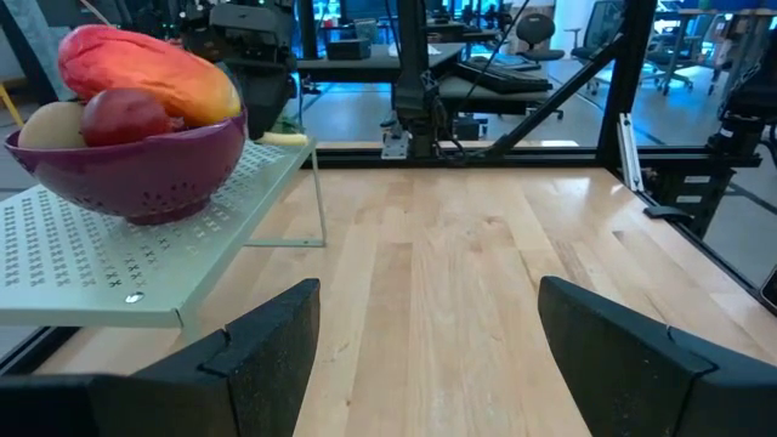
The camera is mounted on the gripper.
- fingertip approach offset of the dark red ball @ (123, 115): 13.1 centimetres.
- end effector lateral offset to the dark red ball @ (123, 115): Left 16.3 centimetres.
